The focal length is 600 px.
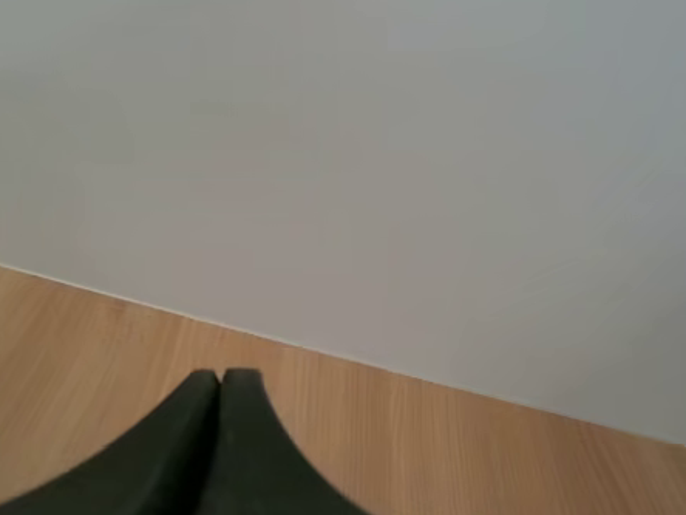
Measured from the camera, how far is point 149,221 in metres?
0.401

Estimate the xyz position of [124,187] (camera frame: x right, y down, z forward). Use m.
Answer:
(-0.145, -0.046, 0.385)

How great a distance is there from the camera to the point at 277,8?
310 millimetres

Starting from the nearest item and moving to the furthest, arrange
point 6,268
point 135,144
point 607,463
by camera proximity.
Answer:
point 135,144 < point 6,268 < point 607,463

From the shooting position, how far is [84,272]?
433 millimetres

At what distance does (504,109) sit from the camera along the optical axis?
33.8cm

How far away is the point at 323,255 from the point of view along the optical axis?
40.9 centimetres

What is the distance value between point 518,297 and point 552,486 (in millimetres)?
134

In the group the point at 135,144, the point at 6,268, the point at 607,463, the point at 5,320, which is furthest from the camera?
the point at 607,463

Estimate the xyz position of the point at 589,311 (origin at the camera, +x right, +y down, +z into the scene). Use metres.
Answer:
(0.167, 0.036, 0.424)

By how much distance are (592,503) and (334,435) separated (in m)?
0.184

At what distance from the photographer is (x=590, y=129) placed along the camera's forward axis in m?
0.343

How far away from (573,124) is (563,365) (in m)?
0.194

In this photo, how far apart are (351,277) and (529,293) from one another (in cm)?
12.0

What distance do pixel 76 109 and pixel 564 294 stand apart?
0.339 m

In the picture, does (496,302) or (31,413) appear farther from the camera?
(496,302)

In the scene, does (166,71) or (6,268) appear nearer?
(166,71)

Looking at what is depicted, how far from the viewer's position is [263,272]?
421 mm

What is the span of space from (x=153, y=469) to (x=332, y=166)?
306 millimetres

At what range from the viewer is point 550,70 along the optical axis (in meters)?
0.324

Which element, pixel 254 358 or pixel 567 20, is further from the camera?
pixel 254 358

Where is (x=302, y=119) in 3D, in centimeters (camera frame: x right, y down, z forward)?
(-2.4, -8.1, 34.8)

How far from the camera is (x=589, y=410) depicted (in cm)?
48.4
